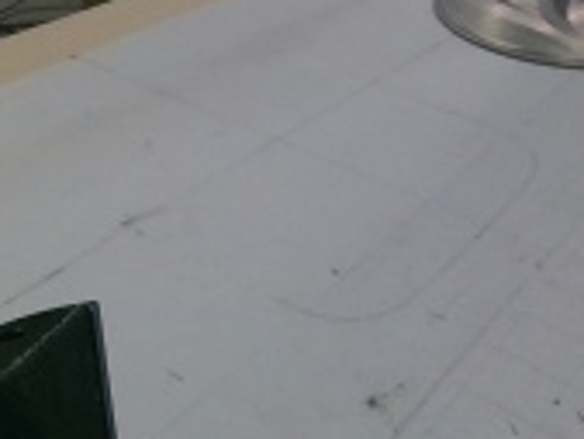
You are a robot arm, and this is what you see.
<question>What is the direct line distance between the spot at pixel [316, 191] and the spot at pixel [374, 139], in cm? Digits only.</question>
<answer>4.7</answer>
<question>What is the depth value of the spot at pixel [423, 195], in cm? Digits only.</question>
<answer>28.8</answer>
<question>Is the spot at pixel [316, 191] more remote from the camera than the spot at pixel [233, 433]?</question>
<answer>Yes.</answer>
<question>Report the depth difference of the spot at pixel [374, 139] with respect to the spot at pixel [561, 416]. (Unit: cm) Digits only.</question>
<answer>12.5</answer>
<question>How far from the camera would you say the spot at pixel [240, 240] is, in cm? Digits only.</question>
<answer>26.6</answer>
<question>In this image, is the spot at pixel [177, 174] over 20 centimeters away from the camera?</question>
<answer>Yes.</answer>
